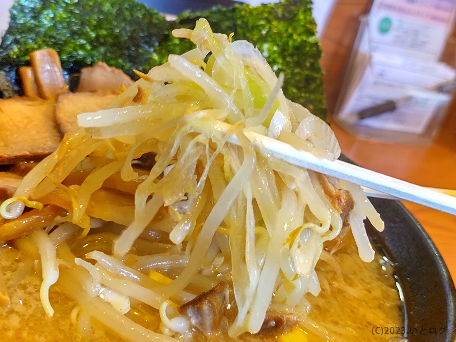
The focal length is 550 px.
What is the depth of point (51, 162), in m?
0.256
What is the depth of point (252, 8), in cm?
39.1
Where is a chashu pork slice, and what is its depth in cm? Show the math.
Location: (78, 107)
Edges: (55, 118), (114, 94)
Apparent size = sqrt((114 - 55)**2 + (118 - 94)**2) = 64 px
Real size ~ 3.7 cm
Depth = focal length * real size / apparent size = 550 * 3.7 / 64 = 31.8 cm
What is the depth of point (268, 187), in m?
0.239
